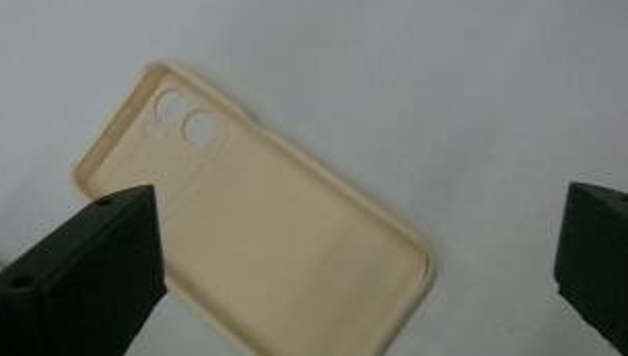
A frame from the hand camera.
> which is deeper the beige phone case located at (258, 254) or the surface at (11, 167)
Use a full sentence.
Between the beige phone case located at (258, 254) and the surface at (11, 167), the object deeper in the scene is the surface at (11, 167).
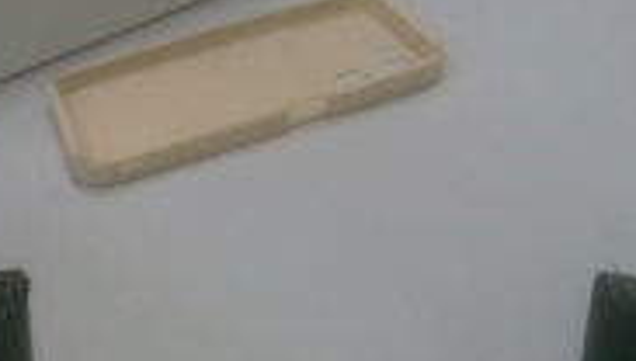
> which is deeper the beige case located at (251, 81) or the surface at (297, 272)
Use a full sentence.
Between the beige case located at (251, 81) and the surface at (297, 272), the object deeper in the scene is the beige case located at (251, 81).
